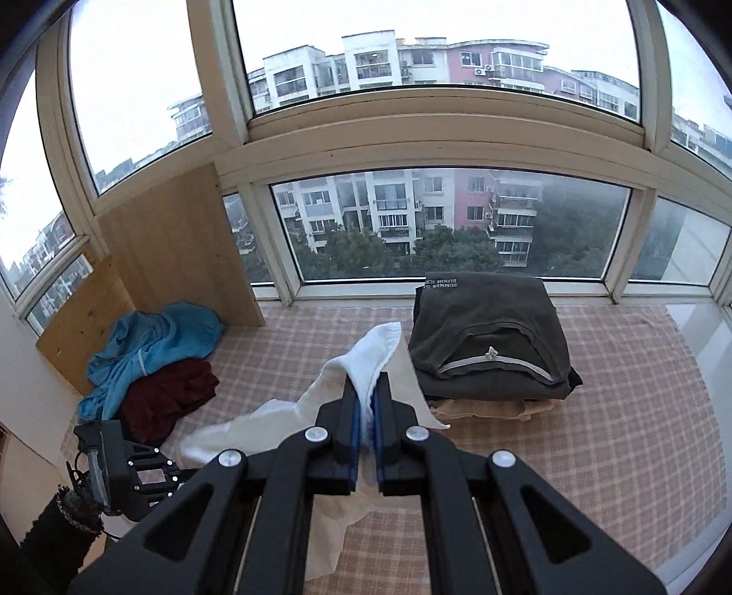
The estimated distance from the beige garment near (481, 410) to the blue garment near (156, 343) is 70.5cm.
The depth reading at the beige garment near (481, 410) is 38.5cm.
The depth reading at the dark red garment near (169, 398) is 46.8cm.
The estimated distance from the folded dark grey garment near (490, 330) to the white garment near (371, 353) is 33.6cm.
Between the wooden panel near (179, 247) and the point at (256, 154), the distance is 31.6cm.
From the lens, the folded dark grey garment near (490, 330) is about 40.4cm away.
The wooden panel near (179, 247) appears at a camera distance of 57.5cm.
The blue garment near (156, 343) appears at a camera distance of 53.9cm.
